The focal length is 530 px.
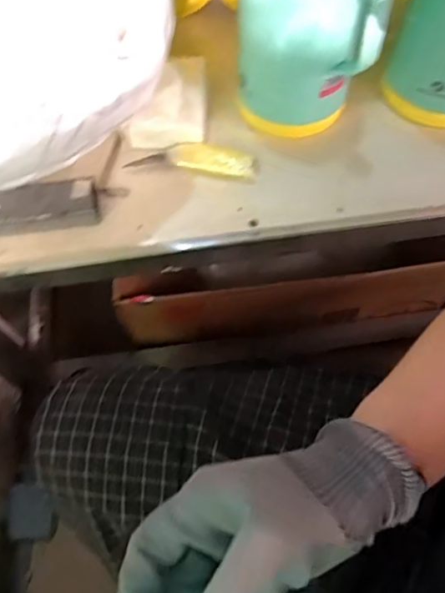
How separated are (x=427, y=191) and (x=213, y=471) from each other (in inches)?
16.63

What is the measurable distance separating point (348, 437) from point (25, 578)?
0.793m

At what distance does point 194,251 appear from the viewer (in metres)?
0.582

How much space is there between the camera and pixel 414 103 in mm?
590

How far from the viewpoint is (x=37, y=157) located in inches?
16.53

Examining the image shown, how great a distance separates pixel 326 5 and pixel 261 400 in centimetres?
35.8

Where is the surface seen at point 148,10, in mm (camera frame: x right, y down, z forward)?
(-69, -267, 464)

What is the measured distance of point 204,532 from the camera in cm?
28.0

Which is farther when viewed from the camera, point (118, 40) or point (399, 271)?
point (399, 271)

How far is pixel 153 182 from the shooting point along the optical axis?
59.3 cm

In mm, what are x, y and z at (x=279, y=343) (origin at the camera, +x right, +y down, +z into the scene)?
(105, 84, 1000)

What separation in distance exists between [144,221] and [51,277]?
12.4cm

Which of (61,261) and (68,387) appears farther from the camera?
(61,261)

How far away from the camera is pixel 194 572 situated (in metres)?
0.289

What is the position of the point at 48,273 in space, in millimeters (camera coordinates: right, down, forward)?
(-194, -26, 581)

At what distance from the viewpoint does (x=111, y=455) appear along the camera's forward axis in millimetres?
422

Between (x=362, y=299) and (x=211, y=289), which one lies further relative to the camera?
(x=362, y=299)

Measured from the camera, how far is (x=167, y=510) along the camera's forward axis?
0.947ft

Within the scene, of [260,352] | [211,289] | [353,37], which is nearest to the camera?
[353,37]

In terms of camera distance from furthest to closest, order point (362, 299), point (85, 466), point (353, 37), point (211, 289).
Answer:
1. point (362, 299)
2. point (211, 289)
3. point (353, 37)
4. point (85, 466)

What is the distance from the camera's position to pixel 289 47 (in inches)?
19.62

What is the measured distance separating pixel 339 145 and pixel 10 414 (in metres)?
0.700

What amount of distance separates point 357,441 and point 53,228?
0.406 metres
